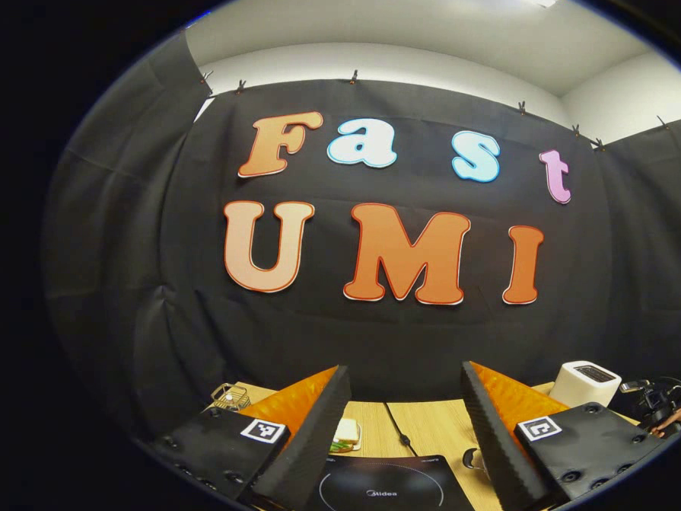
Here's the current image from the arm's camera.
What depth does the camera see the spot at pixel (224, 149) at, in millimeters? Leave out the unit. 797
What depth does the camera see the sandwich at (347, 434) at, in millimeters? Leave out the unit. 395
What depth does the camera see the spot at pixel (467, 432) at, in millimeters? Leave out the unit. 379
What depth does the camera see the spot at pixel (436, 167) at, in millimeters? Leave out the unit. 697
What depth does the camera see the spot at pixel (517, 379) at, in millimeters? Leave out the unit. 558
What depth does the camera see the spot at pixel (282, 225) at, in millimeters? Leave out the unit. 677
